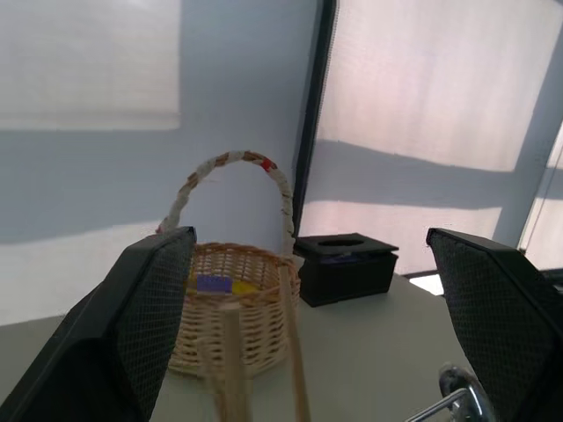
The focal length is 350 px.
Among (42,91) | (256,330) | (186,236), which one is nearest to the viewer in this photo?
(186,236)

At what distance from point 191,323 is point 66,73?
49.7 centimetres

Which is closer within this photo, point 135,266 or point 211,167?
point 135,266

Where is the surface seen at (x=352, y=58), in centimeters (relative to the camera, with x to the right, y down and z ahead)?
(19.4, -42.6, 94.2)

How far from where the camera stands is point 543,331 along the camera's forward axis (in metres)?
0.060

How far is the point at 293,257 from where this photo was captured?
0.515m

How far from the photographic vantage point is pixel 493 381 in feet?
0.242

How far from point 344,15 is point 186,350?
0.877 meters

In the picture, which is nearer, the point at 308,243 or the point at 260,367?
the point at 260,367

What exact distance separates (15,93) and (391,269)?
734mm

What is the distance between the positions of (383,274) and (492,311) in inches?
25.15

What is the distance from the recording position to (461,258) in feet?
0.282

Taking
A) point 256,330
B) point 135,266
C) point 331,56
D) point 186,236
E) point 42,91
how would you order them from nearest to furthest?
point 135,266
point 186,236
point 256,330
point 42,91
point 331,56

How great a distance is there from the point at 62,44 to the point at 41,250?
36.4cm

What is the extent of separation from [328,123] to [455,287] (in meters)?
0.926

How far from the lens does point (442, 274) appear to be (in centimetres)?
9.8

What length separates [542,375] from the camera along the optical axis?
0.199 feet

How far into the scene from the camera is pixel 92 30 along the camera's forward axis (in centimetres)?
59.4

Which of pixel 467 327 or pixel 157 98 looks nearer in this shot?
pixel 467 327

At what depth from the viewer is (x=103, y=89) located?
0.630 m

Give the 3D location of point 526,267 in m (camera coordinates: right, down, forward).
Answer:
(0.050, 0.011, 0.071)

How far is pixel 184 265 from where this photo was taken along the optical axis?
9.5 centimetres

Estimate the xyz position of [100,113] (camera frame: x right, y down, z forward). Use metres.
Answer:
(-0.335, -0.186, 0.639)
